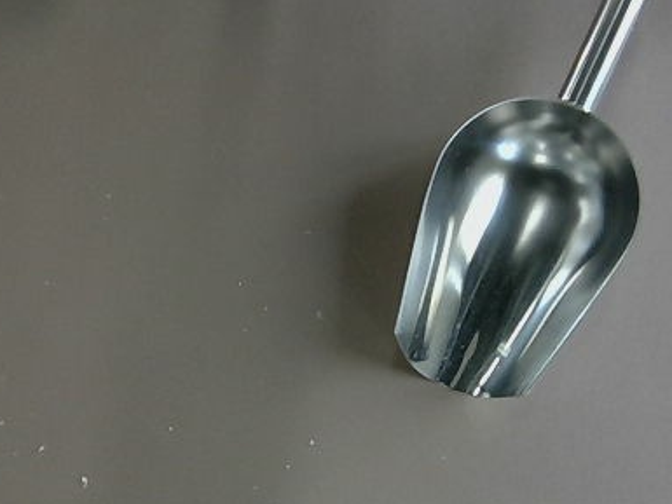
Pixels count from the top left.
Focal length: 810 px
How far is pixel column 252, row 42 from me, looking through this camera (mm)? 435 mm
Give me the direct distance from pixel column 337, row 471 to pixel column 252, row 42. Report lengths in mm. 229 mm
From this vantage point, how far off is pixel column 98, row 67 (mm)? 437 mm
